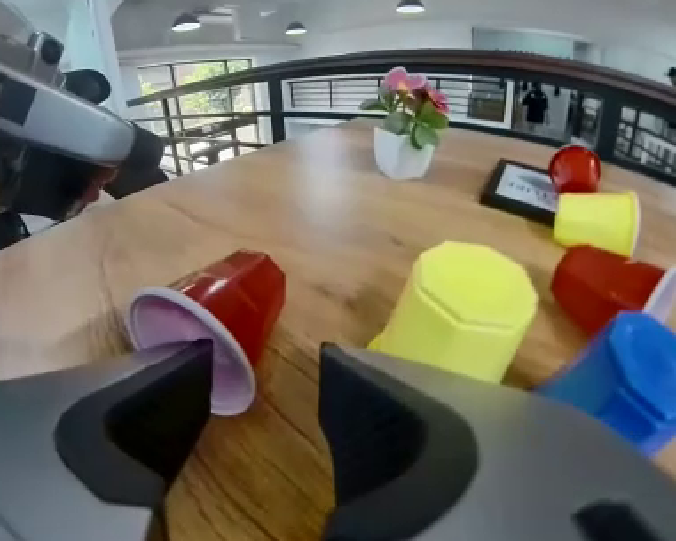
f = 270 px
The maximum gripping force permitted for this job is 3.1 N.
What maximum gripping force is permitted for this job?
The maximum permitted gripping force is 3.1 N.
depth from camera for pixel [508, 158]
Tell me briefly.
It's roughly 19.2 inches from the lens.
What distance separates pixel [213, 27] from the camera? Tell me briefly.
It's 132.0 inches away.
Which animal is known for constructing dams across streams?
The beaver is known for constructing dams across streams.
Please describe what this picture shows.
A gripper is positioned over a wooden table that holds red, yellow and blue cups, a small potted plant with pink flowers and a dark-framed rectangular item, with a railing in the background.
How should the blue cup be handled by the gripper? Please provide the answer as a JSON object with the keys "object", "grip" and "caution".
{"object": "blue cup", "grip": "close the fingers gently on opposite sides of the cup", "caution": "avoid squeezing hard or knocking the neighbouring cups"}
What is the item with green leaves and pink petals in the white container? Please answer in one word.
Plant
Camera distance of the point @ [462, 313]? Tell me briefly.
Estimated at 3.7 inches.
